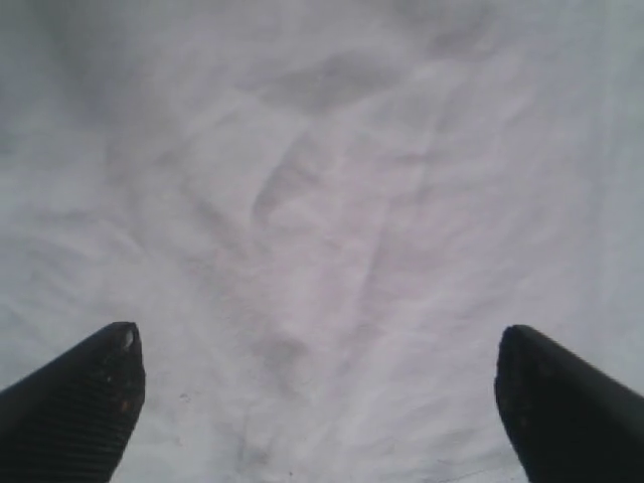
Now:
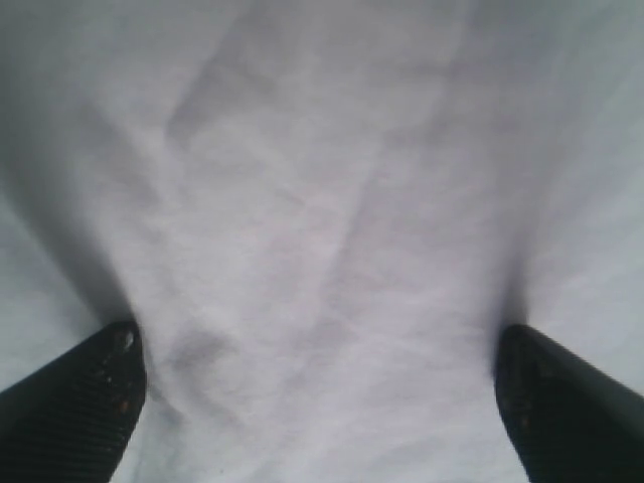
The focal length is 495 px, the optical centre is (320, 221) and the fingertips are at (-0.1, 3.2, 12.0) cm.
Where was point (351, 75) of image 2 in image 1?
[366, 165]
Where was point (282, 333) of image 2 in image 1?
[333, 335]
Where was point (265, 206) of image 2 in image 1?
[317, 252]
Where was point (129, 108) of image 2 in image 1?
[226, 199]
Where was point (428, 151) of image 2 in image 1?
[419, 207]
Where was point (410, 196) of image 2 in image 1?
[410, 237]
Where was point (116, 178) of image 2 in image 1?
[221, 245]
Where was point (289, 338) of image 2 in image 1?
[338, 338]
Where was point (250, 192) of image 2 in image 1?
[307, 244]
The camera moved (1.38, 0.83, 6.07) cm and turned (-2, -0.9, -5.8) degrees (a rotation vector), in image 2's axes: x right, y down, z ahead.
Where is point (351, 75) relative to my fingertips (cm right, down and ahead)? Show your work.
Same point in image 1: (366, 165)
Lens distortion: small
With the camera's turn undone = (366, 165) rotated by (2, 0.9, 5.8) degrees = (380, 153)
Shift in y = 153 - 75 = 78 px
Pixels from centre = 153 - 221 = -68 px
Depth = (focal length * move down - pixels from centre * move ahead) / shift = (495 * 0.83 - (-68) * 6.07) / 78 = (410.85 - (-412.76)) / 78 = 823.61 / 78 = 10.6 cm
Right of the camera = (x - centre x) * depth / focal length = (351 - 320) * 10.6 / 495 = 0.7 cm
Down from the camera = (y - centre y) * depth / focal length = (75 - 221) * 10.6 / 495 = -3.1 cm
From the fingertips = (right, down, depth) - fingertips = (0.7, -3.1, 10.6) - (-0.1, 3.2, 12.0) = (0.8, -6.3, -1.4) cm
Between the fingers? no
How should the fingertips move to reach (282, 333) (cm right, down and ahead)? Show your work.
Same point in image 1: (333, 335)
Lens distortion: small
With the camera's turn undone = (333, 335) rotated by (2, 0.9, 5.8) degrees = (330, 318)
Shift in x = 330 - 282 = 48 px
Pixels from centre = 330 - 320 = 10 px
Depth = (focal length * move right - pixels from centre * move ahead) / shift = (495 * 1.38 - 10 * 6.07) / 48 = (683.1 - 60.7) / 48 = 622.4 / 48 = 13.0 cm
Right of the camera = (x - centre x) * depth / focal length = (282 - 320) * 13.0 / 495 = -1.0 cm
Down from the camera = (y - centre y) * depth / focal length = (333 - 221) * 13.0 / 495 = 2.9 cm
From the fingertips = (right, down, depth) - fingertips = (-1.0, 2.9, 13.0) - (-0.1, 3.2, 12.0) = (-0.9, -0.3, 1.0) cm
Between the fingers? maybe
